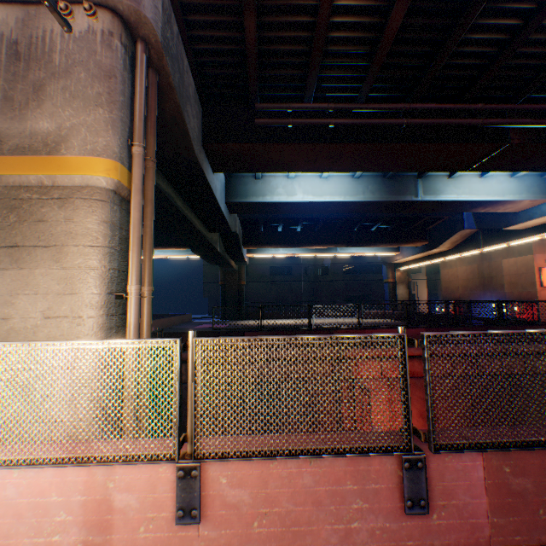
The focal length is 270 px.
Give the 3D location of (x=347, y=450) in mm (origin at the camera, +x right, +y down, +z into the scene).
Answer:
(748, 1782, 2734)

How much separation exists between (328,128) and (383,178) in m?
7.12

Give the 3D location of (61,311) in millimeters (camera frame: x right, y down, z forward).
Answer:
(-3399, 625, 4395)

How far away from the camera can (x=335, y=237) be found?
2592cm

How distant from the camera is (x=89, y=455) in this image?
2641mm

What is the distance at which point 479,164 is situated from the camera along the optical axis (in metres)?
10.8

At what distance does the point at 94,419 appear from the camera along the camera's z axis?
14.2ft

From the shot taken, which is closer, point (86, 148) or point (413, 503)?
point (413, 503)

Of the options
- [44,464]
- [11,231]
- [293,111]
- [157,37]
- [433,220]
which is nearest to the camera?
[44,464]

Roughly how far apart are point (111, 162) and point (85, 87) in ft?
4.49

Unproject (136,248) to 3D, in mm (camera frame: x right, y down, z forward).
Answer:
(-2494, -443, 4973)

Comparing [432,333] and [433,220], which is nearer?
[432,333]

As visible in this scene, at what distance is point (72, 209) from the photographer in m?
4.56

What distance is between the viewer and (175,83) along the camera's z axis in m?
6.31

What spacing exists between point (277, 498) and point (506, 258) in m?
31.0

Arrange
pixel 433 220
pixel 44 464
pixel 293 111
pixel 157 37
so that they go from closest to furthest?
pixel 44 464
pixel 157 37
pixel 293 111
pixel 433 220

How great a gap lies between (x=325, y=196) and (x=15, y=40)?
12.3 meters

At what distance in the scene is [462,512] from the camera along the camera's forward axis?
9.39 feet

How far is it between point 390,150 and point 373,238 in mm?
17227

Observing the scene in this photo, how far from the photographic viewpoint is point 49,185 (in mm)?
4590

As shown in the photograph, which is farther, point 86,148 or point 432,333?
point 86,148

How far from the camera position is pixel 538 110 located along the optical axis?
923 centimetres

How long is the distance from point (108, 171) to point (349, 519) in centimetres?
591
